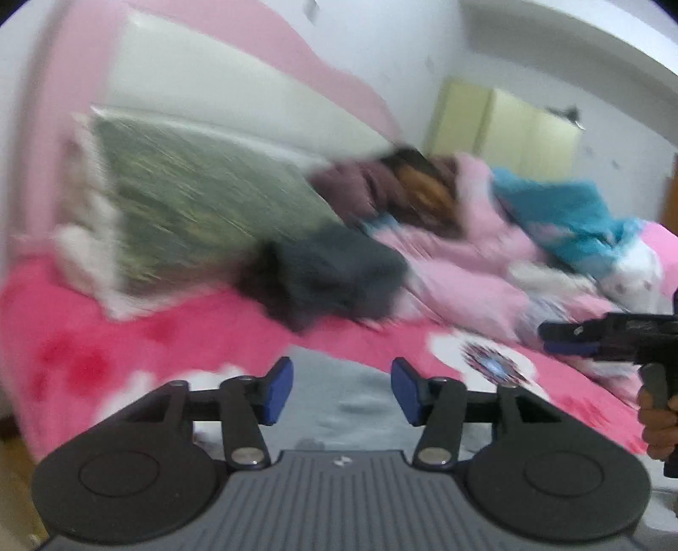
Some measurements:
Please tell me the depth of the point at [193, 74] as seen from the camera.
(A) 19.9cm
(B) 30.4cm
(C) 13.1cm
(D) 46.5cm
D
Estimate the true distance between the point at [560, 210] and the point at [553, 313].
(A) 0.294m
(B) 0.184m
A
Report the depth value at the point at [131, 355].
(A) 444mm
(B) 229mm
B
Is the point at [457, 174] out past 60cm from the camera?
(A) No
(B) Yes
B
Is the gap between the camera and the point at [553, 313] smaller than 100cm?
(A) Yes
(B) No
A
